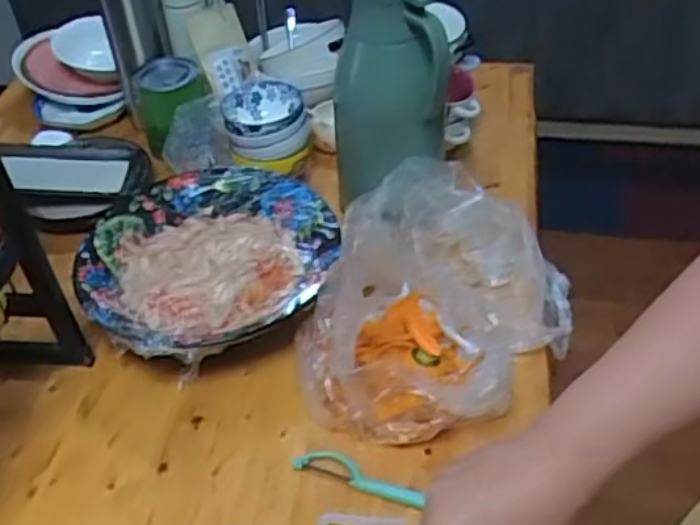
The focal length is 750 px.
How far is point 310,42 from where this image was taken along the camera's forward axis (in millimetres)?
1122

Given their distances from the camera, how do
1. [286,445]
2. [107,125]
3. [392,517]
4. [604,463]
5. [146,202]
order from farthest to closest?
1. [107,125]
2. [146,202]
3. [286,445]
4. [392,517]
5. [604,463]

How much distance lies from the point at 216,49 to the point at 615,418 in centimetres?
85.0

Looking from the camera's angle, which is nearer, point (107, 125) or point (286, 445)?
point (286, 445)

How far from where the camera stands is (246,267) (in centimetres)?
84.5

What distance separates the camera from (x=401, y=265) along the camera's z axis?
84.5cm

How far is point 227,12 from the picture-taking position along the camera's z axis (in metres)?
1.13

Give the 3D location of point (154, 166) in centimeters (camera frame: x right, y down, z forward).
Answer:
(-28.4, -14.0, 108.2)

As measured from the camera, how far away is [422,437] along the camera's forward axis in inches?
28.69

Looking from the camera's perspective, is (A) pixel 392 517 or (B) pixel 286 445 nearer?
(A) pixel 392 517

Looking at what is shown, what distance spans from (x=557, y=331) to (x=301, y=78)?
1.836 feet

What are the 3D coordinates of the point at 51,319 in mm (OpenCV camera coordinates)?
(-319, 61, 791)

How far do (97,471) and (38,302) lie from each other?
0.19m

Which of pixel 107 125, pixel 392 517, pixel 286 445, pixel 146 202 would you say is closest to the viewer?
pixel 392 517

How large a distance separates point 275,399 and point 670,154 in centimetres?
166.5

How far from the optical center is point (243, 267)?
84.5cm

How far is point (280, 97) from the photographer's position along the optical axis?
41.03 inches

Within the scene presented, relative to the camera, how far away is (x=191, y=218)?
0.94 m

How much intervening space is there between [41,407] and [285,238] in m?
0.33

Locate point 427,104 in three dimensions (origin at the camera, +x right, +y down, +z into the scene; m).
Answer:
(0.087, -0.179, 0.857)

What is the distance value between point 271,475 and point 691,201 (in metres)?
1.56

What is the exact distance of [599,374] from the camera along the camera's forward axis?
0.48 meters

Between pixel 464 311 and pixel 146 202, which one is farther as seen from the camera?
pixel 146 202
